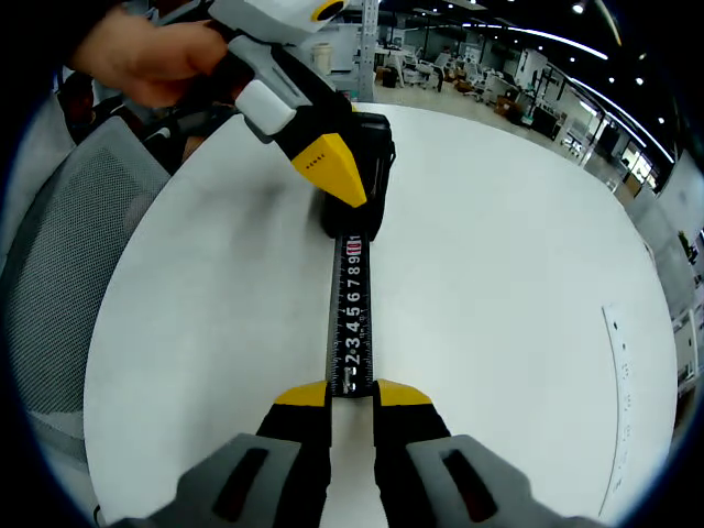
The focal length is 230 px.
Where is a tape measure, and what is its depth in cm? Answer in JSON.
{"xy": [350, 376], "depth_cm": 11.5}
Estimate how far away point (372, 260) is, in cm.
17.3
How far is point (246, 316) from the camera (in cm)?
14.5
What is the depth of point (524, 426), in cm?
10.4
